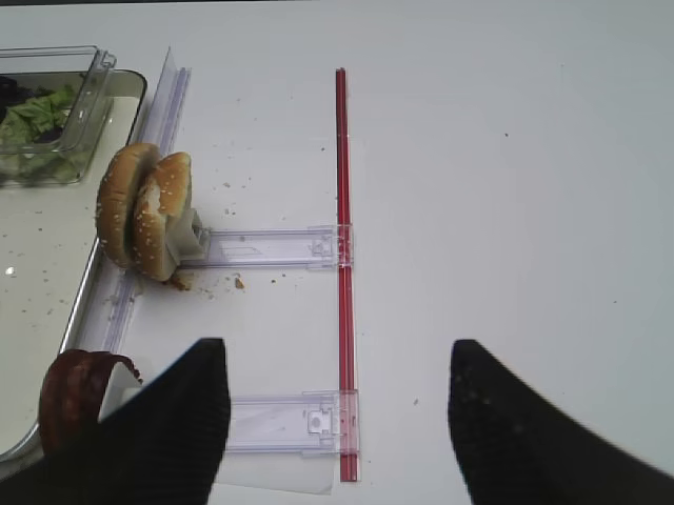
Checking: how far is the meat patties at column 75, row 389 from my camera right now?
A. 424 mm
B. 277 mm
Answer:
B
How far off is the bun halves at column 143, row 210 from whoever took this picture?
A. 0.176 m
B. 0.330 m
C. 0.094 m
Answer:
B
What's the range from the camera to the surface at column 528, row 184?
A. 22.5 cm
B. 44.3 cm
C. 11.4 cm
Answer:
B
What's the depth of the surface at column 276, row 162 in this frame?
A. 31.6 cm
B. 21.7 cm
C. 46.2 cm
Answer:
C
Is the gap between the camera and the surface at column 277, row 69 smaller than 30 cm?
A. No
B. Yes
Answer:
A
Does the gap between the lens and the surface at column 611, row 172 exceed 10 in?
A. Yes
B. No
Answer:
A
